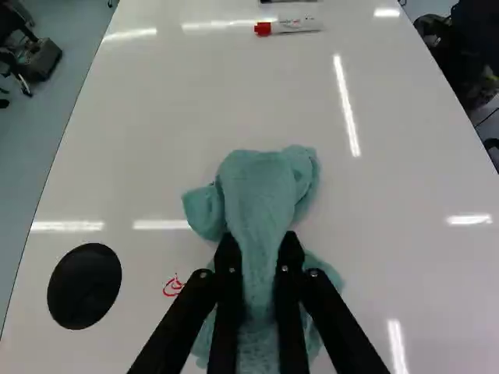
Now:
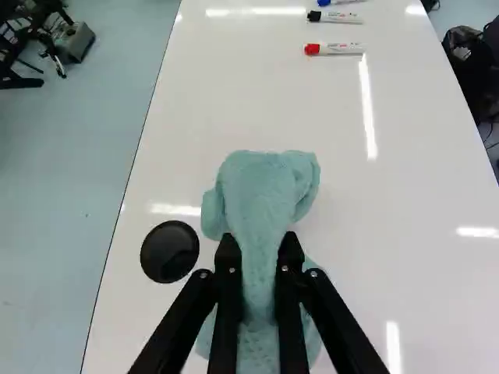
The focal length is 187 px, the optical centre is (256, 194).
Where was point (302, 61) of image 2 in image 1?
[255, 43]
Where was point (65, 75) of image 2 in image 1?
[31, 94]
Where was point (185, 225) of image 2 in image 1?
[104, 250]
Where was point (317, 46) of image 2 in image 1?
[268, 24]
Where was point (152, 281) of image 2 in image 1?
[60, 327]
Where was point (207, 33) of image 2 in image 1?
[147, 22]
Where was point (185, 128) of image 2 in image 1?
[113, 127]
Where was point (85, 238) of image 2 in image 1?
hidden
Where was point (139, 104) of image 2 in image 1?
hidden
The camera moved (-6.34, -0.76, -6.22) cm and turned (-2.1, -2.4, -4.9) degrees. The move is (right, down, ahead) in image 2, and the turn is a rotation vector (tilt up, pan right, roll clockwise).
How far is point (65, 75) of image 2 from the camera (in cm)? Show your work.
Match in image 1: (31, 94)
Lens distortion: too large to triangulate
Estimated depth ≈ 154.6 cm
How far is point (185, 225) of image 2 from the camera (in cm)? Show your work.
Match in image 1: (104, 250)
Lens distortion: small
Without the rotation = (104, 250) rotated by (2.1, 2.4, 4.9) degrees = (114, 229)
Disparity in x = 114 - 185 = -71 px
Pixels from centre = 114 - 256 = -142 px
Depth = (focal length · move right - pixels from centre · move ahead) / disparity = (187 · (-6.34) - (-142) · (-6.22)) / (-71) = (-1185.58 - 883.24) / (-71) = -2068.82 / (-71) = 29.1 cm
